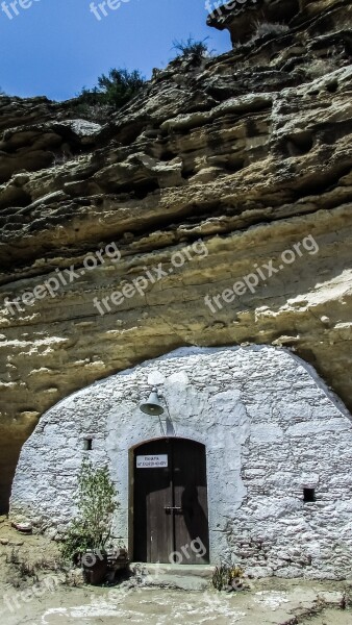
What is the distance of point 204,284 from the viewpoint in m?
8.68

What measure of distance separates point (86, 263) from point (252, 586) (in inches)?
236

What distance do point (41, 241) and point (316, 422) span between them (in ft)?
20.0

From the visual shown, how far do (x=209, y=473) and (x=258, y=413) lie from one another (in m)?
1.12

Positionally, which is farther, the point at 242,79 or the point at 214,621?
the point at 242,79

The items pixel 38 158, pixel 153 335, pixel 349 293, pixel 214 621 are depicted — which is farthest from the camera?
pixel 38 158

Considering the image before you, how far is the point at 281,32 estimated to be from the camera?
1060 centimetres

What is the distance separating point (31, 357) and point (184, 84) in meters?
6.13

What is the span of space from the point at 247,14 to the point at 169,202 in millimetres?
7302

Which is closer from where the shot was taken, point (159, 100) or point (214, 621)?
point (214, 621)

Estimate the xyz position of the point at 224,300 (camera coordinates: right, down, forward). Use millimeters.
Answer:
(795, -197, 8453)

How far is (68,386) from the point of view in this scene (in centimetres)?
906

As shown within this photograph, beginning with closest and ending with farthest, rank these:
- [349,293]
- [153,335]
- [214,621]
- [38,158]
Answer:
[214,621] < [349,293] < [153,335] < [38,158]

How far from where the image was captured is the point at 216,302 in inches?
334

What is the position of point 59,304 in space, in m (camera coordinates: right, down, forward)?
(-2.16, -0.15, 9.59)

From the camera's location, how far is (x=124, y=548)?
7488 millimetres

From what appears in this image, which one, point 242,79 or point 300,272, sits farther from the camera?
point 242,79

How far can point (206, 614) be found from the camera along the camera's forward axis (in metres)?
5.82

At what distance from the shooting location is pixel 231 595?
20.9 feet

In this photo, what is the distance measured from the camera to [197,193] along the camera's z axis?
8.71 metres

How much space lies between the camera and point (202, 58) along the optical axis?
11.1 metres

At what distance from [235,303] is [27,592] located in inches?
198

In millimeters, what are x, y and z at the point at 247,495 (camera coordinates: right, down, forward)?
(987, 2529, 7121)
